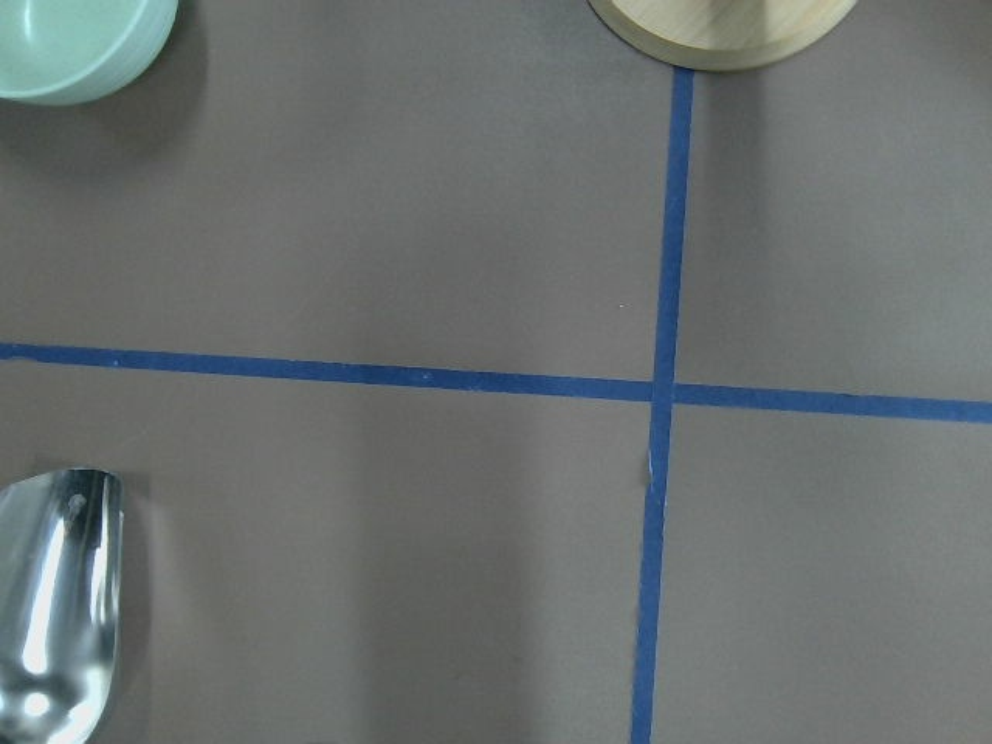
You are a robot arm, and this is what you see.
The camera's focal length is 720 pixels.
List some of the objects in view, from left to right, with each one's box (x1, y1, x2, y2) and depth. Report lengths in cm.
- light green bowl: [0, 0, 178, 105], 37.5 cm
- metal scoop: [0, 468, 122, 744], 37.3 cm

